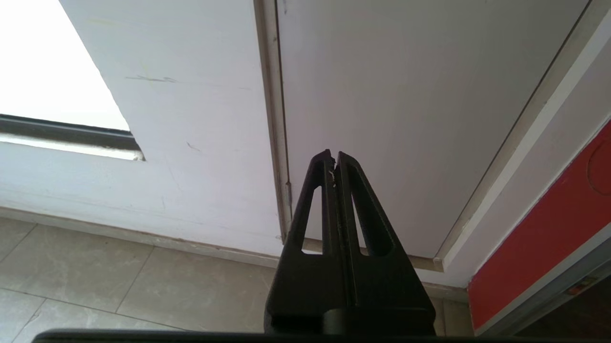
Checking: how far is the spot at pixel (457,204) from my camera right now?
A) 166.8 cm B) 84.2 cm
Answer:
B
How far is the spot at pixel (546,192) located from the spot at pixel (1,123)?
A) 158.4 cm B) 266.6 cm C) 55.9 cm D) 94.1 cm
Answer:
A
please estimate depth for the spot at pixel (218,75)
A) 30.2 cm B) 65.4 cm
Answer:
B
